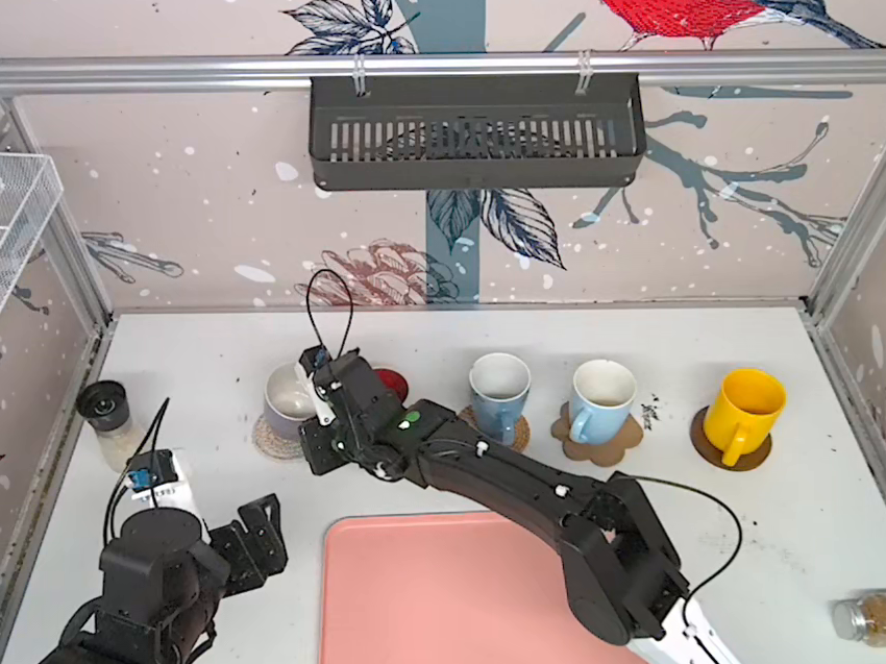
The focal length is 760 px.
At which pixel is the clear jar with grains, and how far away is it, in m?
(878, 617), 0.855 m
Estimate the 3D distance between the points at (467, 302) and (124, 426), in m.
0.576
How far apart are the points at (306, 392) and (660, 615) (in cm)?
40.5
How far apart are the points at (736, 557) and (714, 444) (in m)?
0.445
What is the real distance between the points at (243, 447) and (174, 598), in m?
0.527
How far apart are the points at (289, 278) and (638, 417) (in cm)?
58.9
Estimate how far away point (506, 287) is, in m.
1.248
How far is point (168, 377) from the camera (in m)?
1.143
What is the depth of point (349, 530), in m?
0.971
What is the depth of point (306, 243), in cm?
118.8
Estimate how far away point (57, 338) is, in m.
1.182
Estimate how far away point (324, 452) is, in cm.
90.6
